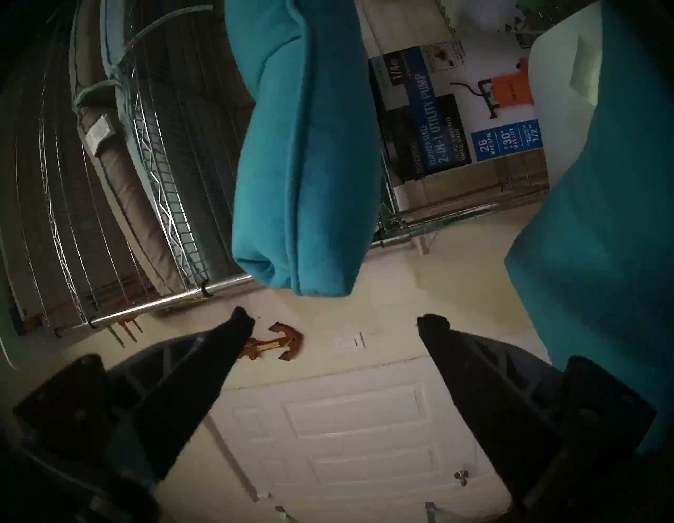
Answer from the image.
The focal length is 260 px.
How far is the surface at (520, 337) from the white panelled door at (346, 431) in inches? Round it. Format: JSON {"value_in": 33}
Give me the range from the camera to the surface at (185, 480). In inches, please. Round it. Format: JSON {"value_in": 53}
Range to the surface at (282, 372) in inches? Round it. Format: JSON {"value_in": 41}
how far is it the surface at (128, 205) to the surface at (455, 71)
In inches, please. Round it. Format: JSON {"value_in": 26}
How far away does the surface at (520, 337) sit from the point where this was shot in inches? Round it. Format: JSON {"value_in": 34}
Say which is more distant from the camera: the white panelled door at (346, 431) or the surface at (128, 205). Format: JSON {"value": "white panelled door at (346, 431)"}
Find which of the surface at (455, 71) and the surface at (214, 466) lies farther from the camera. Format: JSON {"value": "surface at (214, 466)"}
